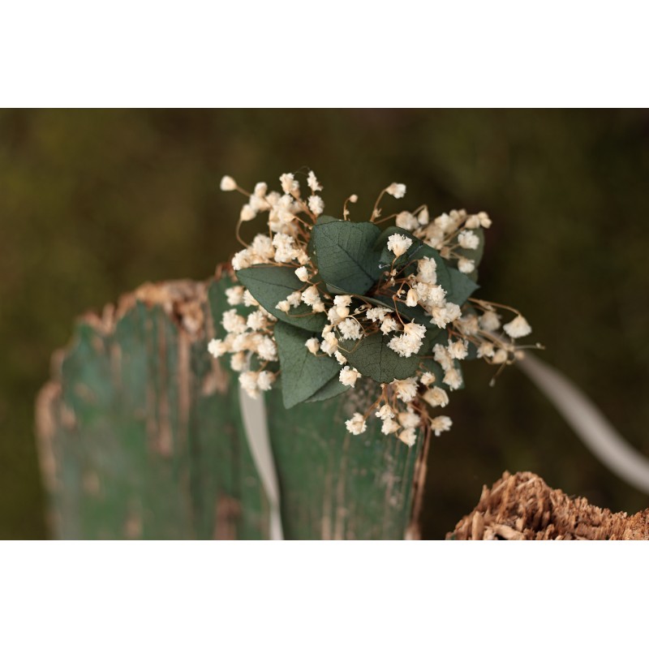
Can you tell how far the green painted wood plank at pixel (x=193, y=440) is from the camera?

30.3 centimeters

nearer the camera? the spot at (x=299, y=374) or the white ribbon at pixel (x=261, y=455)

the spot at (x=299, y=374)

Is the distance from the camera to the spot at (x=613, y=437) smaller than the distance from the camera to the green eucalyptus leaf at pixel (x=278, y=291)?

no

In this image, which is closer: the spot at (x=482, y=490) or the baby's breath flower cluster at pixel (x=362, y=305)?

the baby's breath flower cluster at pixel (x=362, y=305)

What is the distance between the camera and the spot at (x=371, y=131)?

32.1 centimeters

Length of the straight line joining the white ribbon at pixel (x=261, y=455) and the green eucalyptus leaf at pixel (x=278, y=291)?

6.8 centimeters

